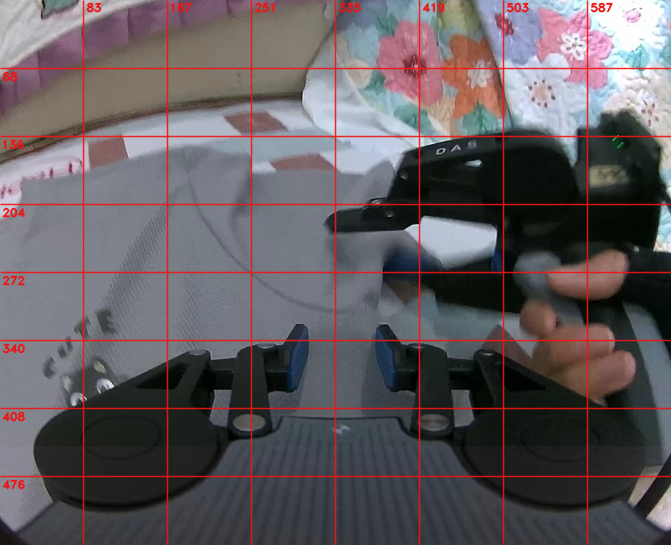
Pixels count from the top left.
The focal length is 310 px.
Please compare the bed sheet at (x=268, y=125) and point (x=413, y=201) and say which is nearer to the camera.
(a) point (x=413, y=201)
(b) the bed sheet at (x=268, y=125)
a
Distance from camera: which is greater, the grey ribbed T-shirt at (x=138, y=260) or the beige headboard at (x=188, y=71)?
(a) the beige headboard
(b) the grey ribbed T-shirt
a
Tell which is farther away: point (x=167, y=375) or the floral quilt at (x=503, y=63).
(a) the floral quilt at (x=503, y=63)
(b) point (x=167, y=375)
a
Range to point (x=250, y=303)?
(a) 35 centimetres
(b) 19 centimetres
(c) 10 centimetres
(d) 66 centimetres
b
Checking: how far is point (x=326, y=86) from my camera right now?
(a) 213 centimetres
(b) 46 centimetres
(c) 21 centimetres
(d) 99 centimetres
b
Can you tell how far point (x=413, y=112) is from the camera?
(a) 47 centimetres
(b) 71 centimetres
a
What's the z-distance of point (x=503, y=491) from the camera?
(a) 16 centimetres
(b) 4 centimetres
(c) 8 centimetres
b
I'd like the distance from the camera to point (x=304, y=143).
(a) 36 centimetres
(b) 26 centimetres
a
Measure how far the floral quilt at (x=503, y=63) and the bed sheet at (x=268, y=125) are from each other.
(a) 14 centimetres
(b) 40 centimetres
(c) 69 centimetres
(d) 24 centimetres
b
